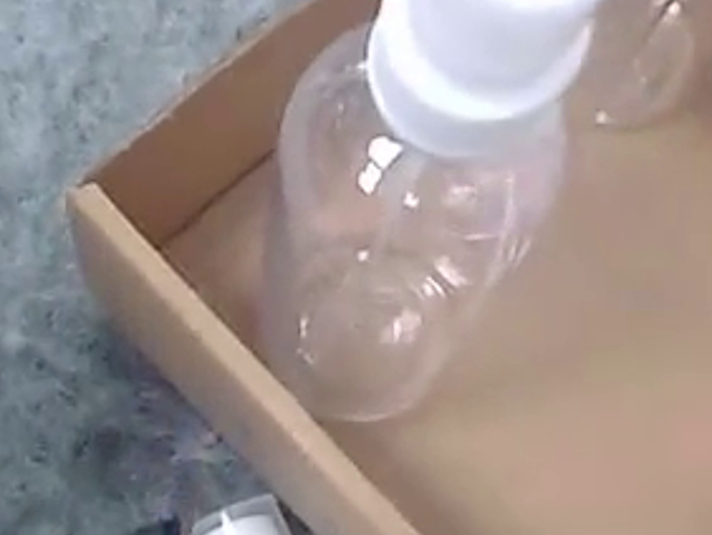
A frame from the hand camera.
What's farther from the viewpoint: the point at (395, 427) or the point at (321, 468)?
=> The point at (395, 427).
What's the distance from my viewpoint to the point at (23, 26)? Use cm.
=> ~25.8cm.
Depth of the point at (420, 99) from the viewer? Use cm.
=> ~13.1cm.
